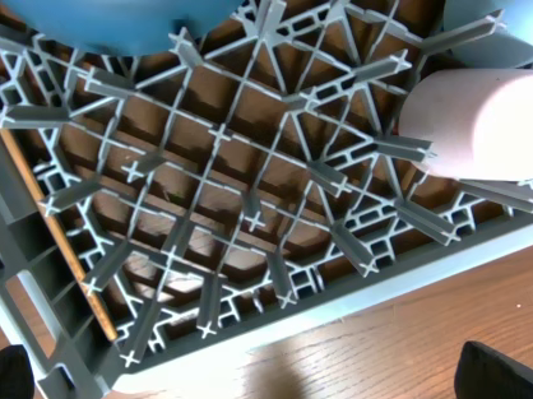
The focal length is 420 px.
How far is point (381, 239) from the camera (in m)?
0.325
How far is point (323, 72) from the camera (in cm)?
29.8
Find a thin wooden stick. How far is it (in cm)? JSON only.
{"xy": [98, 307], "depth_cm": 33.1}
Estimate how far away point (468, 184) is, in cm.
31.0
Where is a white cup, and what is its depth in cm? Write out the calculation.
Location: (497, 116)
Opposite edges: (489, 69), (489, 179)
Size in the image = 179 - 69 = 110 px
Real size ≈ 6.1 cm
Depth = focal length × real size / size in the image = 420 × 6.1 / 110 = 23.3 cm
